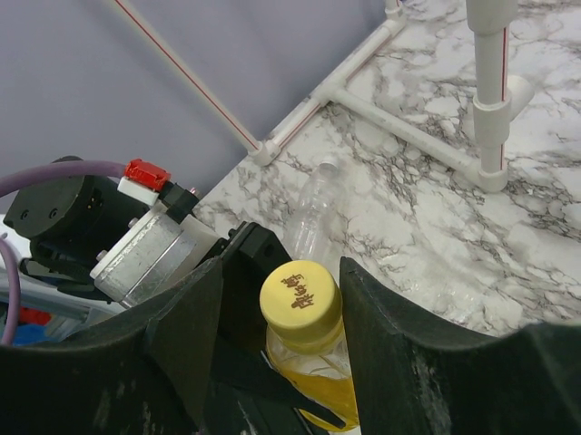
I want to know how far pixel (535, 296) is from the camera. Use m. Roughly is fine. Maybe 0.40 m.
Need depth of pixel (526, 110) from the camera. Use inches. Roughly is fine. Close to 20 in.
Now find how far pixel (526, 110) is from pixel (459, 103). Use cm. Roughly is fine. roughly 9 cm
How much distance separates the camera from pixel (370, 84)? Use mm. Roughly 680 mm.
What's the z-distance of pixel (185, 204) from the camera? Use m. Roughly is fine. Roughly 0.17 m.
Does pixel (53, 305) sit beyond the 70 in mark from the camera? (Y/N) N.
